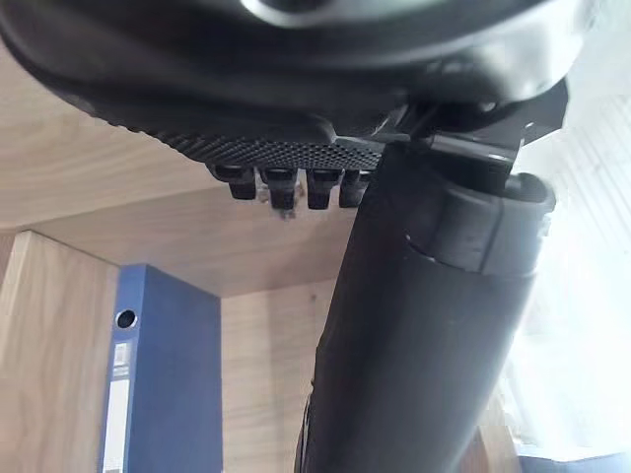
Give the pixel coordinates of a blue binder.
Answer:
(163,374)

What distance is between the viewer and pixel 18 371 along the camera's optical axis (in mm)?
275

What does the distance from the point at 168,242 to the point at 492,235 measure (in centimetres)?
38.9

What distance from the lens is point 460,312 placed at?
49mm

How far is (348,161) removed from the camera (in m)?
0.100

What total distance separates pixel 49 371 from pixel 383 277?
407mm

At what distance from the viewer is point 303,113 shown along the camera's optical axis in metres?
0.051

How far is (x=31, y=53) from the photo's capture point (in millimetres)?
40

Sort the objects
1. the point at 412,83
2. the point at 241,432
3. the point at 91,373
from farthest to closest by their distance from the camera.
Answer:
the point at 241,432, the point at 91,373, the point at 412,83

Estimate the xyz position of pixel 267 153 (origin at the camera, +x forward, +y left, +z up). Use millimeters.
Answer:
(88, 18, 29)

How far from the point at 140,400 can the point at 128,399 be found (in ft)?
0.049

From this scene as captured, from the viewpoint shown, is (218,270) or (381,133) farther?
(218,270)

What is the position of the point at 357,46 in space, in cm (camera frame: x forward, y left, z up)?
(3.8, -0.4, 2.6)

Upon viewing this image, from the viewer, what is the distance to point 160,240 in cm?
35.7

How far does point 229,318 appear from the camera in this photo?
0.600 metres

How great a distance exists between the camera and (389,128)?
2.43 inches

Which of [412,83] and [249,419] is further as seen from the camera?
[249,419]

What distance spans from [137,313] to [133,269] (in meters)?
0.062
